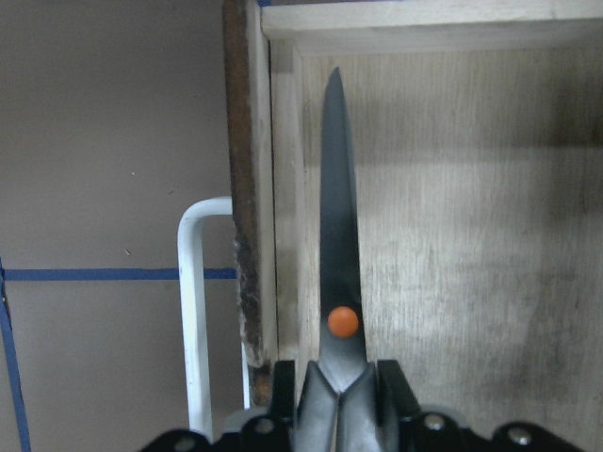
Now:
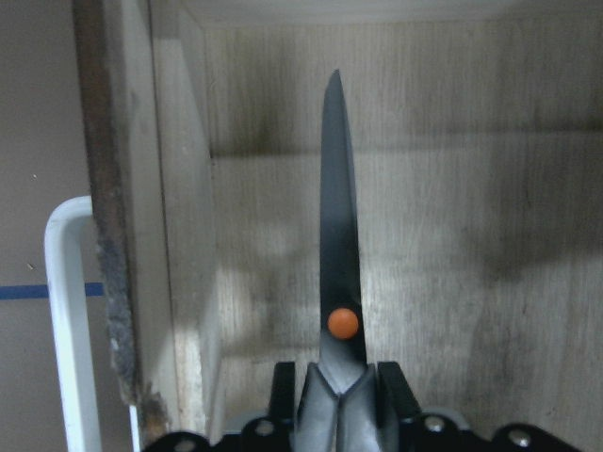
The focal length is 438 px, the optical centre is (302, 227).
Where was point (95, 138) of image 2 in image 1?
[237, 158]
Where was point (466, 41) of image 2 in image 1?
[532, 67]
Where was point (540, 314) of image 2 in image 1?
[591, 309]
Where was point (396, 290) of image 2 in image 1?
[460, 283]
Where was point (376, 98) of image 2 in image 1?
[449, 116]
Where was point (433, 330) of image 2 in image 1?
[493, 320]
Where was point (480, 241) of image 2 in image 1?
[538, 242]
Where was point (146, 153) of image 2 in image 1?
[266, 167]
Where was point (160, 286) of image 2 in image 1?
[271, 273]
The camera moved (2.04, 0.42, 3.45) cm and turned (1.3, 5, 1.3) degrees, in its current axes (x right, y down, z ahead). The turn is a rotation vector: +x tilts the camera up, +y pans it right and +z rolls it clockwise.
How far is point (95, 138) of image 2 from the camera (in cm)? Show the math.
Same point in image 1: (237, 158)
Lens distortion: small
Without the rotation = (237, 158) rotated by (-1.3, -5, -1.3) degrees = (196, 169)
Disparity in x = 196 − 95 = 101 px
Pixels from centre = 196 − 302 = -106 px
Depth = (focal length × move right − pixels from centre × move ahead) / disparity = (438 × 2.04 − (-106) × 3.45) / 101 = (893.52 − (-365.7)) / 101 = 1259.22 / 101 = 12.5 cm
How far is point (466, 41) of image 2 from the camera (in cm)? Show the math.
Same point in image 1: (532, 67)
Lens distortion: small
Without the rotation = (532, 67) rotated by (-1.3, -5, -1.3) degrees = (480, 80)
Disparity in y = 80 − 41 = 39 px
Pixels from centre = 80 − 227 = -147 px
Depth = (focal length × move down − pixels from centre × move ahead) / disparity = (438 × 0.42 − (-147) × 3.45) / 39 = (183.96 − (-507.15)) / 39 = 691.11 / 39 = 17.7 cm
